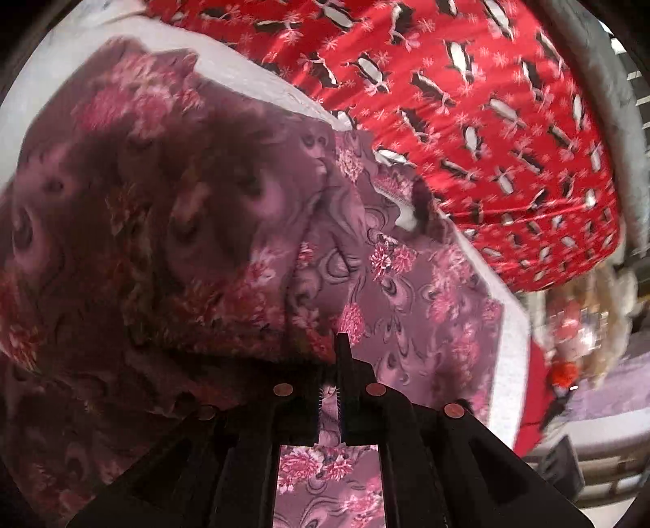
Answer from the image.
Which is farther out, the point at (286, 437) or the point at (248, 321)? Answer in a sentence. The point at (248, 321) is further away.
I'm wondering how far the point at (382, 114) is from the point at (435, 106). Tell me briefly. ~7.0 cm
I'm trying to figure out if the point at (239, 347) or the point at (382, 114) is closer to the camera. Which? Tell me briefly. the point at (239, 347)
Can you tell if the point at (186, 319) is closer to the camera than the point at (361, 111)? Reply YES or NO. YES.
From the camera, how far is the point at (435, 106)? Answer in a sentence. I'd say 23.8 cm.
